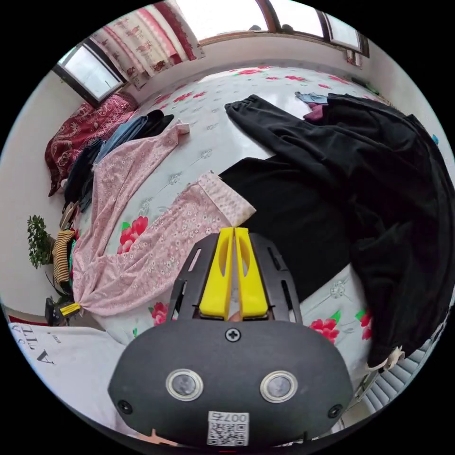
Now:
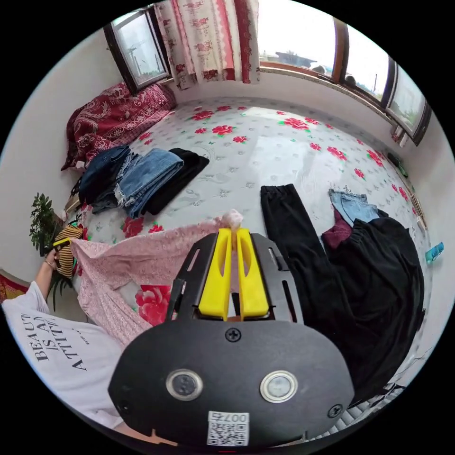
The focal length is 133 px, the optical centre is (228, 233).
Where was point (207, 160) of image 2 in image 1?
[172, 116]
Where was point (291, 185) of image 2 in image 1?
[252, 96]
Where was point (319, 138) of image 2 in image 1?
[274, 75]
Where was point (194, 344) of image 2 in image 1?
on the gripper
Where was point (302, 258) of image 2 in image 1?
[288, 133]
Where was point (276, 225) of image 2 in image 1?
[247, 120]
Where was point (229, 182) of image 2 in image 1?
[194, 118]
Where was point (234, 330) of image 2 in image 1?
on the gripper
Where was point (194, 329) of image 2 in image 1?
on the gripper
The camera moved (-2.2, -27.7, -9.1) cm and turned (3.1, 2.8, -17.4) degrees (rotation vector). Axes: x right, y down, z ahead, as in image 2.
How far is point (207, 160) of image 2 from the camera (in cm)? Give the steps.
Match in image 1: (172, 116)
Lens distortion: too large to triangulate
Depth ≈ 61.7 cm
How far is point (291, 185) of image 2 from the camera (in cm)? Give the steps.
Match in image 1: (252, 96)
Lens distortion: too large to triangulate
Depth ≈ 48.6 cm
